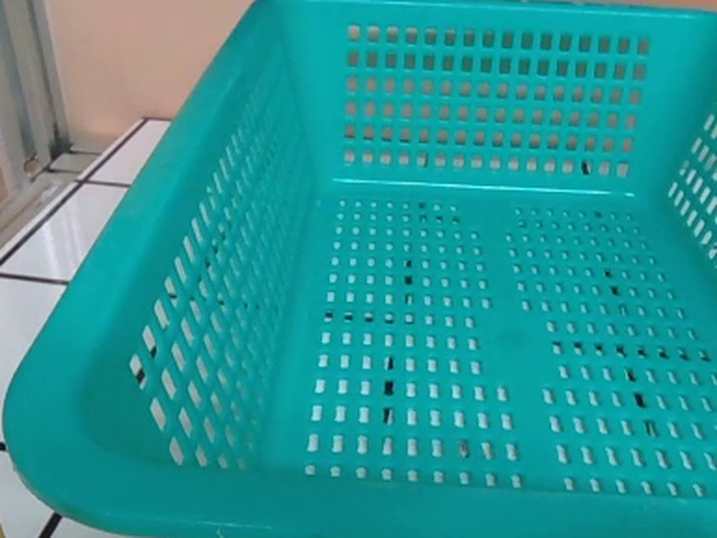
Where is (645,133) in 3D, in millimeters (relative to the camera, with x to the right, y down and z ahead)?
(160, -76, 409)

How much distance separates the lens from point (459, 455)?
26.2 cm

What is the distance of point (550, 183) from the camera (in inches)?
16.71

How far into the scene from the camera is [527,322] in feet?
1.08

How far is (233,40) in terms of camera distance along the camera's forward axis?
32.6cm

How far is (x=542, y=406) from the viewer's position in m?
0.28

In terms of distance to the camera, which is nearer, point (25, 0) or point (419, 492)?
point (419, 492)

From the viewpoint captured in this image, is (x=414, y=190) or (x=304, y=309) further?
(x=414, y=190)

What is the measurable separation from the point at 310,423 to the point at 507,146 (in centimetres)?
22.1

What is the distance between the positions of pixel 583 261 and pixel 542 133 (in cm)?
8.8

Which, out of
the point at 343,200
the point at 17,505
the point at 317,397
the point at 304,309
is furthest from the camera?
the point at 343,200

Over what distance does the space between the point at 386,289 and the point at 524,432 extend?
101 millimetres

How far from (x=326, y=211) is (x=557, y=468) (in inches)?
7.77

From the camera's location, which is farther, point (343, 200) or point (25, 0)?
point (25, 0)

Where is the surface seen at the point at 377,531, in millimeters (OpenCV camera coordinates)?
(3, 42, 117)

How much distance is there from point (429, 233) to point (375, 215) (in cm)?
3.4

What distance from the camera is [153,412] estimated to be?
188 mm

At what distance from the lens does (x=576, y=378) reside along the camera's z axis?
298 mm

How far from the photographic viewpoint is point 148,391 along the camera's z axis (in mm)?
171

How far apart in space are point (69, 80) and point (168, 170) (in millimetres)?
343

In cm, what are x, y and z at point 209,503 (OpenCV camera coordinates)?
(-2.4, 3.8, 11.8)

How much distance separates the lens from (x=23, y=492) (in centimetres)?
24.6

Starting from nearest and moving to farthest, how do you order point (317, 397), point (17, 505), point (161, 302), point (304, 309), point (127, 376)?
point (127, 376) → point (161, 302) → point (17, 505) → point (317, 397) → point (304, 309)
